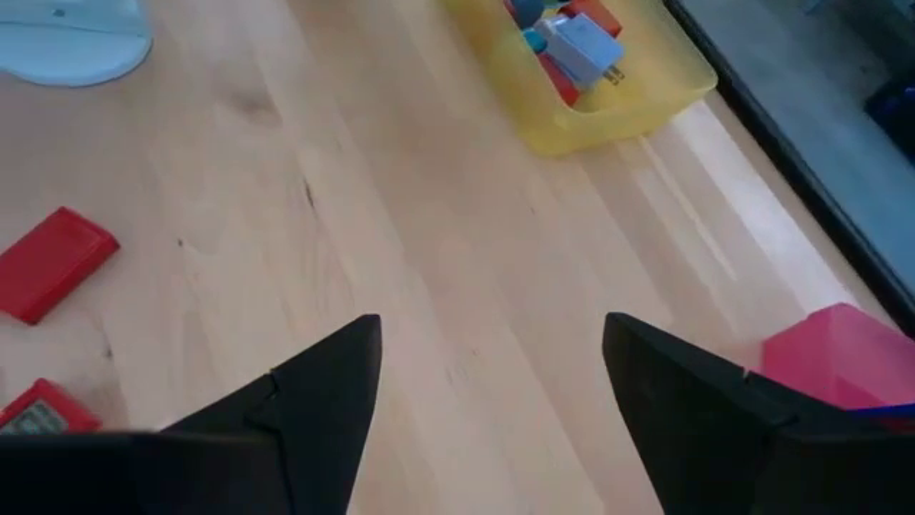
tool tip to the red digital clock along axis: 9.4 centimeters
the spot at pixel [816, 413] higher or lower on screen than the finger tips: lower
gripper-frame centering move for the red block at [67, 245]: 23.3 centimeters left; 3.2 centimeters down
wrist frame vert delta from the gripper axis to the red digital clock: 10.1 centimeters down
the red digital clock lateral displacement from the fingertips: 21.7 centimeters left
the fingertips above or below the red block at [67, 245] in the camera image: below
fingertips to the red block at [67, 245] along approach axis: 15.3 centimeters
